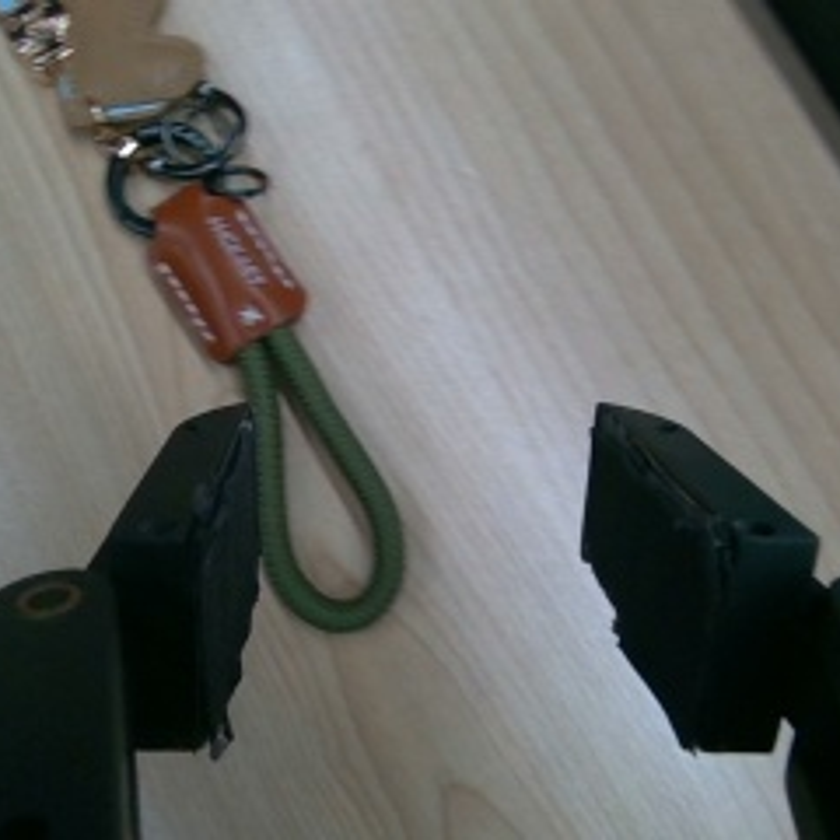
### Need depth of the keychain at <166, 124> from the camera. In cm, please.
The depth is 17.6 cm.

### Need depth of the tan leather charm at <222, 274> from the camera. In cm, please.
The depth is 16.5 cm.

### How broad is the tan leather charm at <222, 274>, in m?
Probably around 0.024 m.

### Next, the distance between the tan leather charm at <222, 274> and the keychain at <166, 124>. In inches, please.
My estimate is 1.6 in.

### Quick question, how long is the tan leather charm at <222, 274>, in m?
0.038 m, roughly.

